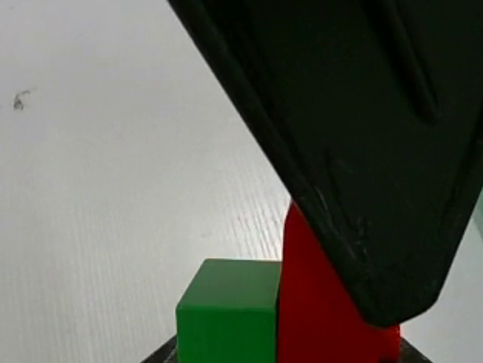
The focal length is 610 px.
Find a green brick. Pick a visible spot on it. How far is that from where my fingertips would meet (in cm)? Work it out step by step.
Where the fingertips would meet: pixel (287, 347), depth ≈ 14.9 cm
Green brick: pixel (225, 311), depth ≈ 11.6 cm
Forward = object depth - fingertip depth = 11.6 - 14.9 = -3.3 cm
Right of the fingertips ≈ -1.2 cm
Down from the fingertips ≈ -1.1 cm
Straight-line distance = √(forward² + right² + down²) = √((-3.3)² + (-1.2)² + (-1.1)²) = 3.7 cm
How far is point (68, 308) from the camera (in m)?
0.366
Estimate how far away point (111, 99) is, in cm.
42.4
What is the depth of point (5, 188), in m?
0.387
